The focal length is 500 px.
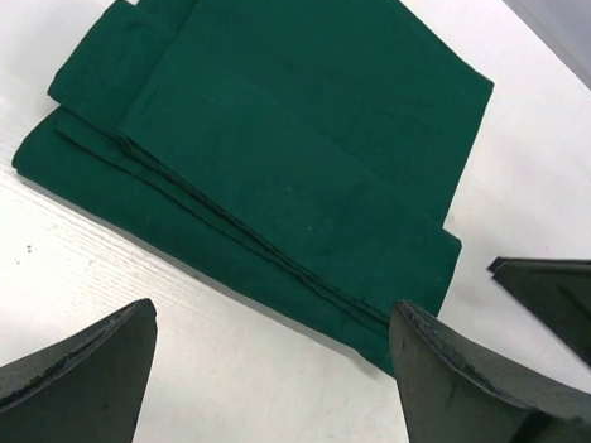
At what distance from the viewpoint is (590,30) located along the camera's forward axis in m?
0.591

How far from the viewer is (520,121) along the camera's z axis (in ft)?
1.784

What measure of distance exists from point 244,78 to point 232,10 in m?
0.060

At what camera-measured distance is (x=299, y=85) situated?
42.2 centimetres

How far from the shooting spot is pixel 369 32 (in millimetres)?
464

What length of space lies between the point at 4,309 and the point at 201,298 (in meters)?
0.128

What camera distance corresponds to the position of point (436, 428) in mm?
102

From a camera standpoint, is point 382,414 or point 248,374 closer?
point 248,374

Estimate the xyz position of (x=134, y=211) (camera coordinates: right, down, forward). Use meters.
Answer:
(-0.107, -0.006, 0.329)

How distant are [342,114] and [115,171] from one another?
8.05 inches

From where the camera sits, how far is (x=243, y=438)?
1.182 ft

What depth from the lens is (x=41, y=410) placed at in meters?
0.080

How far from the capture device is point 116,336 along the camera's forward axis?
0.375 ft

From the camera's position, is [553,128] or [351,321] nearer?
[351,321]

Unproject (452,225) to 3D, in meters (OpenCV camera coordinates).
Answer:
(0.151, 0.004, 0.479)

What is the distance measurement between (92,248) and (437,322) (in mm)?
276

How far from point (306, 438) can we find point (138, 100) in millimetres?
279

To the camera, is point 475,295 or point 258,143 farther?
point 475,295

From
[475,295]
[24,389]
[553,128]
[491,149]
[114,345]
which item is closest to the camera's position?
[24,389]

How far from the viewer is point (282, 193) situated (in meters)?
0.371

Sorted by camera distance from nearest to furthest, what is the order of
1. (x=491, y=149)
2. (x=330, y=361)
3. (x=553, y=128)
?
(x=330, y=361) → (x=491, y=149) → (x=553, y=128)

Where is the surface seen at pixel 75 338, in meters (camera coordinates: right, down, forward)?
(-0.049, 0.026, 0.107)

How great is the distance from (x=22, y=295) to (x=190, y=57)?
201mm
